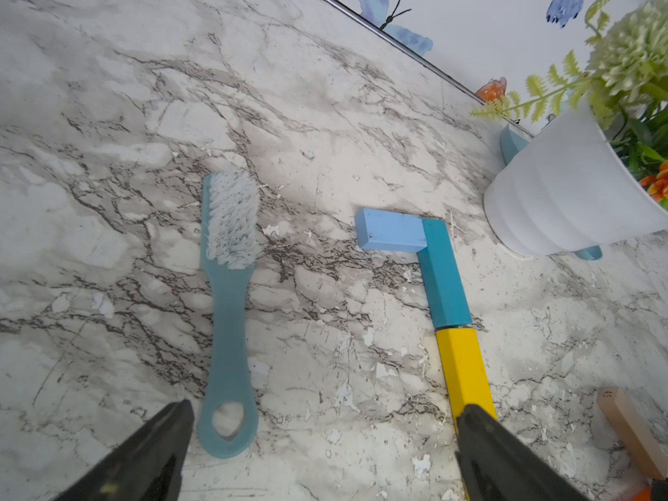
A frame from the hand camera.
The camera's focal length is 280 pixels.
(1) I'm trying to aim at the brush @ (229, 244) — tell me the sideways and up/down shift. (in inches)
Solution: Left: 2.2 inches, up: 0.6 inches.
(2) The white ribbed plant pot @ (565, 199) is on the left or the right of the end effector?
Solution: Right.
(3) How much approach distance remains between the fingertips and the teal bar @ (449, 307), in inches?
Solution: Approximately 4.9 inches.
(4) Going by the picture from the wrist, should the gripper shift up or shift down to point at the white ribbed plant pot @ (565, 199)?
Solution: Up.
(5) How far forward of the tool tip is the white ribbed plant pot @ (565, 199), along the tool axis, in inches?
Solution: Approximately 6.8 inches.
